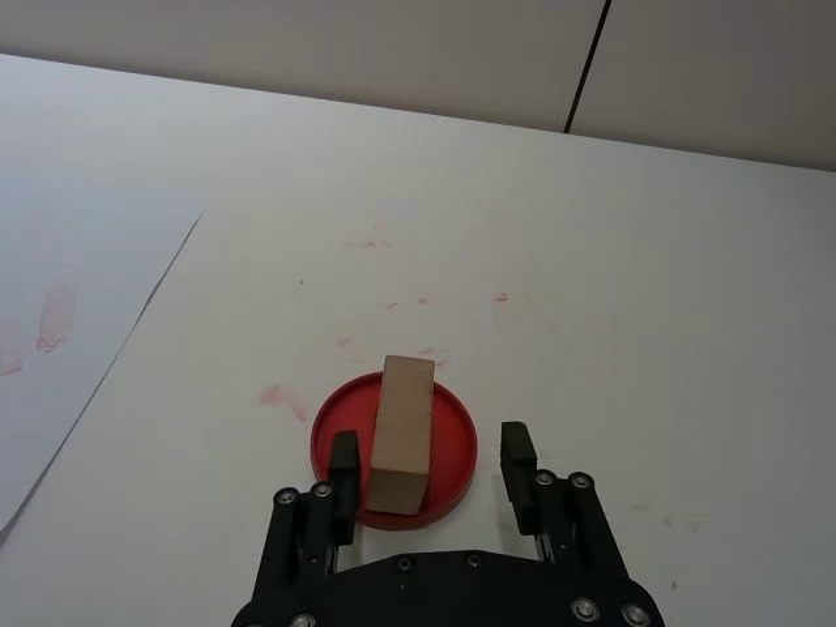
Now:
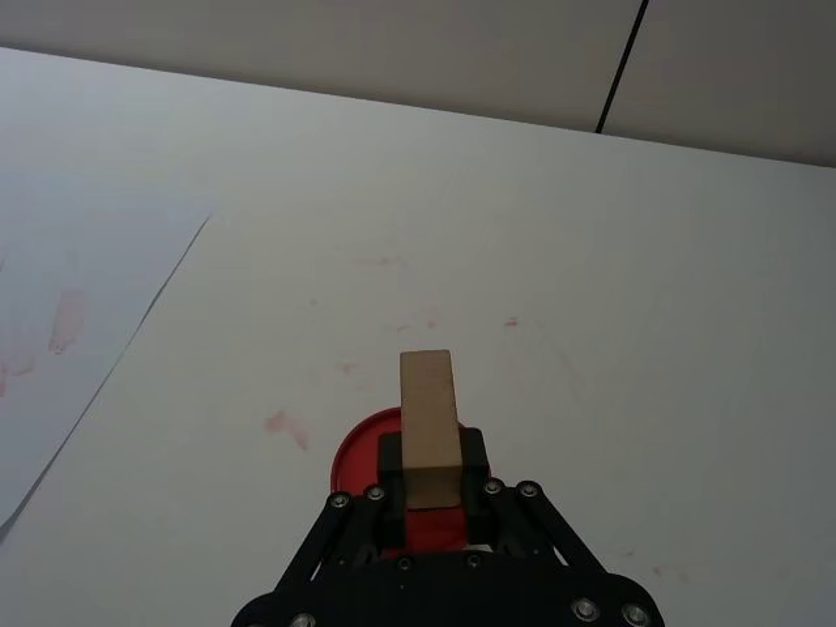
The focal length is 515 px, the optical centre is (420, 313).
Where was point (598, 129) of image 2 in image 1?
[566, 130]
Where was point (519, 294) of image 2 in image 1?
[505, 273]
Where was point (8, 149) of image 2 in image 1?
out of view
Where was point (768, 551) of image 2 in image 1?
[765, 498]
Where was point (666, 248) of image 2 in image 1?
[641, 232]
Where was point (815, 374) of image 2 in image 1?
[788, 340]
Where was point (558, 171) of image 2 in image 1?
[533, 165]
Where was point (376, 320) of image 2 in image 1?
[367, 299]
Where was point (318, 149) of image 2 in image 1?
[298, 145]
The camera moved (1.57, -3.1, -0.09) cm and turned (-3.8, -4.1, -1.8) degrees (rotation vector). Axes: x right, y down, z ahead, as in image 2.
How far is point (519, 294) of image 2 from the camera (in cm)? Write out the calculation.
In image 1: (505, 273)
Lens distortion: small
Corrected for the turn = (505, 273) rotated by (3.8, 4.1, 1.8) degrees = (546, 241)
Disparity in y = 241 - 294 = -53 px
Pixels from centre = 241 - 313 = -72 px
Depth = (focal length * move down - pixels from centre * move ahead) / disparity = (515 * (-3.1) - (-72) * (-0.09)) / (-53) = (-1596.5 - 6.48) / (-53) = -1602.98 / (-53) = 30.2 cm
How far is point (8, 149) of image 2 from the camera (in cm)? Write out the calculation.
In image 1: out of view, so can't triangulate
Depth by eye ≈ 33.2 cm
